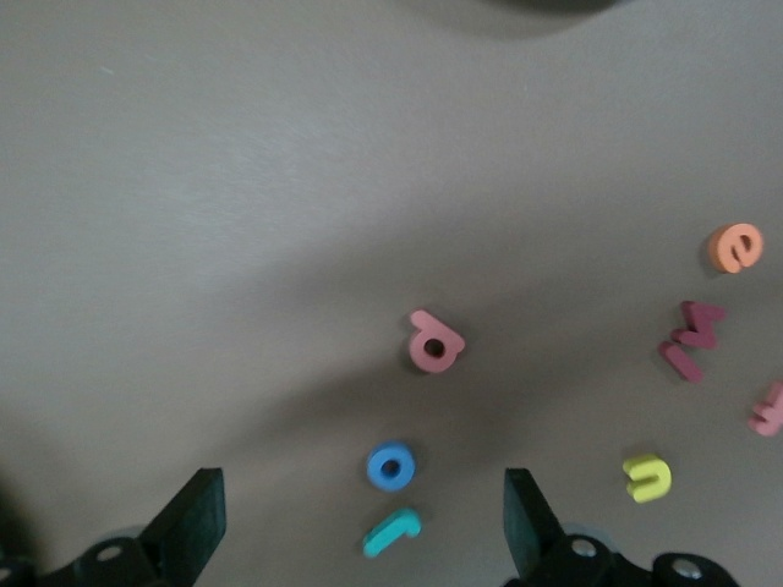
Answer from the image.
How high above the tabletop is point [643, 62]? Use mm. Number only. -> 0
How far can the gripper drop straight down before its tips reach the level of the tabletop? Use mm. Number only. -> 88
